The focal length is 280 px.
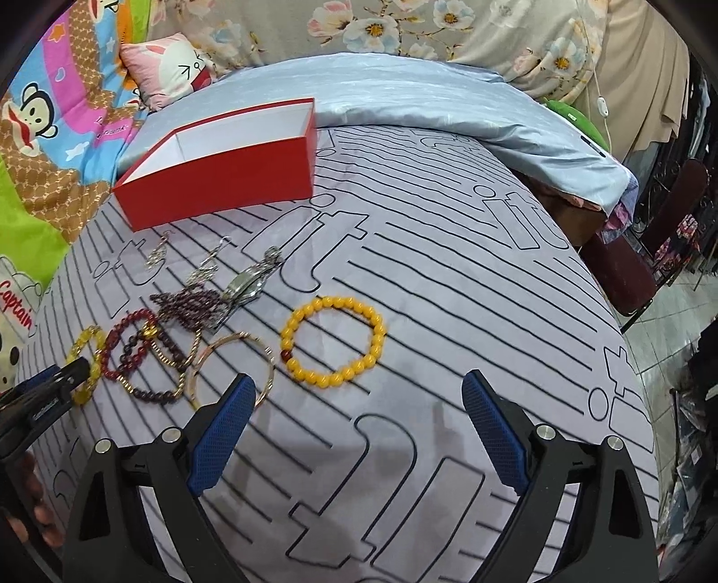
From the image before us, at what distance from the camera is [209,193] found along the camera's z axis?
0.232m

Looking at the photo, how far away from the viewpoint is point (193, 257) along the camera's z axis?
0.705 feet

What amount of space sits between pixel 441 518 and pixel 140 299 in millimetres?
274

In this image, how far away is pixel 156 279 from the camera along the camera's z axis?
20.1 cm

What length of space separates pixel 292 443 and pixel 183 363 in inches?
3.53

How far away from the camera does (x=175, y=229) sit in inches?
9.43

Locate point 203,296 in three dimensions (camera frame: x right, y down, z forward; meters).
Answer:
(-0.119, -0.004, 0.187)

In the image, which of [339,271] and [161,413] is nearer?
[161,413]

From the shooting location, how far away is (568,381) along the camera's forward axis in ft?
0.484

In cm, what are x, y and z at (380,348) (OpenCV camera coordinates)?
(1.2, 2.8, 16.4)

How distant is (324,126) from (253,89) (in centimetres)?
36.6

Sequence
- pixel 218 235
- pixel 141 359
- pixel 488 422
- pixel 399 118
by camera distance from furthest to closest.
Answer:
1. pixel 399 118
2. pixel 218 235
3. pixel 141 359
4. pixel 488 422

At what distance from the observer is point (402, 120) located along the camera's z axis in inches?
14.84

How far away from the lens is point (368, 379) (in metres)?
0.156

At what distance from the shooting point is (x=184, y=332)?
173 millimetres

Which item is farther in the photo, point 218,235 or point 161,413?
point 218,235

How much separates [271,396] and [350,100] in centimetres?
46.7

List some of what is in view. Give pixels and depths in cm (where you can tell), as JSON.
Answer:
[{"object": "orange bracelet", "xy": [334, 341]}, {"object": "watch", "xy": [253, 280], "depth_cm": 19.3}, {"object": "bangle", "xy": [233, 368]}, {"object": "light blue quilt", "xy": [426, 108], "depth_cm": 38.2}, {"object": "open red box", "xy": [215, 166], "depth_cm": 20.9}]
